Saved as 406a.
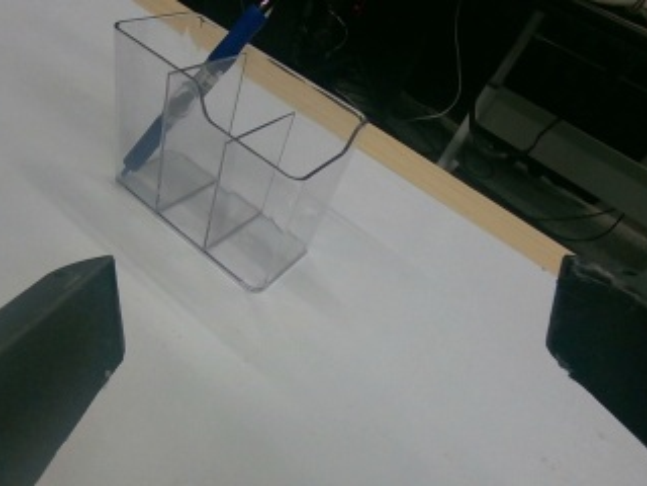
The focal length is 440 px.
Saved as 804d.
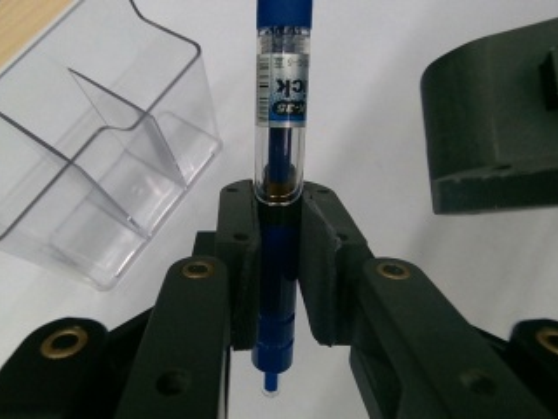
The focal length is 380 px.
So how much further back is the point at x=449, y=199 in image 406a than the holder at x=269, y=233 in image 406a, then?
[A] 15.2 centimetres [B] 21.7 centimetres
B
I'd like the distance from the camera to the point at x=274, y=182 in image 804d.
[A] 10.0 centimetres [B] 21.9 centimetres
A
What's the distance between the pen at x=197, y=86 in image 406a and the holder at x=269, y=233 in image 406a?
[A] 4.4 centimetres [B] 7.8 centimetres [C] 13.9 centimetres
B
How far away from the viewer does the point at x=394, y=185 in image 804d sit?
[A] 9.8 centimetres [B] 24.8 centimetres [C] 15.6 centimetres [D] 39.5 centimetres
B
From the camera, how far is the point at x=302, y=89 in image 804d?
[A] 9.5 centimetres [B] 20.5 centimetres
A
